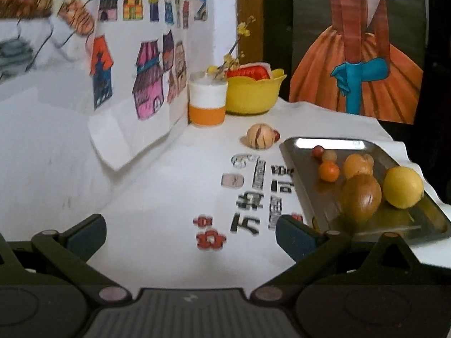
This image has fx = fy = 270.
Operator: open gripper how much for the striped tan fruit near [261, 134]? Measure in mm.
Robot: 51 millimetres
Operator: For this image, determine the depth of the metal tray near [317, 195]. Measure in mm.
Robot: 329 millimetres
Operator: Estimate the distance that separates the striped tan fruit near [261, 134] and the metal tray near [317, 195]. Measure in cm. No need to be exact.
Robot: 16 centimetres
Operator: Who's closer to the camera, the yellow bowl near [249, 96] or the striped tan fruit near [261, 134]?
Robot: The striped tan fruit
